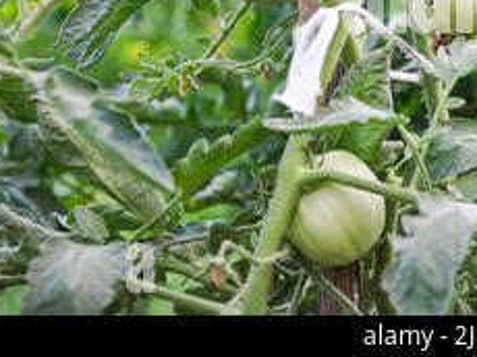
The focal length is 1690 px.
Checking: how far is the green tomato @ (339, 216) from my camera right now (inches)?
43.3
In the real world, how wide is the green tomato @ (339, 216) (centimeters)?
5.8
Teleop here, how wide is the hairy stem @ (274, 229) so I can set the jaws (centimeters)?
1.6
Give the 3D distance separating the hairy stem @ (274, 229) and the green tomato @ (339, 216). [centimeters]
4.4
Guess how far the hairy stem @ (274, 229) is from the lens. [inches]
43.6
